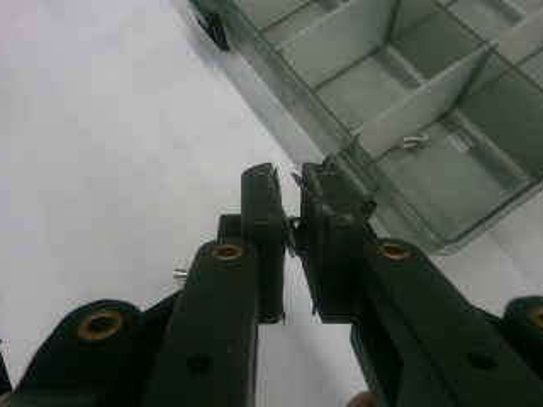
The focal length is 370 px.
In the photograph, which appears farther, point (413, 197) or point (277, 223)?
point (413, 197)

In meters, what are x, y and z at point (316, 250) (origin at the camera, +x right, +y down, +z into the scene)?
(0.010, 0.011, 0.085)

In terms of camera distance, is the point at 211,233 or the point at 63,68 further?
the point at 63,68

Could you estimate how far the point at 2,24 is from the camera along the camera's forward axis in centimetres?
22.9

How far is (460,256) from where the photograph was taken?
155 millimetres

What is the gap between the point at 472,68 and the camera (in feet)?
0.477

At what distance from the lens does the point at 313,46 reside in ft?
0.514

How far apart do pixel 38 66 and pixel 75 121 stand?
0.051 m

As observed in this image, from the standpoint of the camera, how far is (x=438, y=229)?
0.159 metres

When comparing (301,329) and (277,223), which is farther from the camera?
(301,329)

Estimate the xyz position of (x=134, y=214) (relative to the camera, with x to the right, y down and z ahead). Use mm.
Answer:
(-67, 5, 178)

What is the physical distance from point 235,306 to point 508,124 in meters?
0.147

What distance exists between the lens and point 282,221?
8.1 centimetres

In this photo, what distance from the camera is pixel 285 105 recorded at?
0.564 ft

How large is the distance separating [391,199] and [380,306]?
6.7 centimetres

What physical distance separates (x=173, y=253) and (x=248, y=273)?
0.358ft

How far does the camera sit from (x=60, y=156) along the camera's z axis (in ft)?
0.632
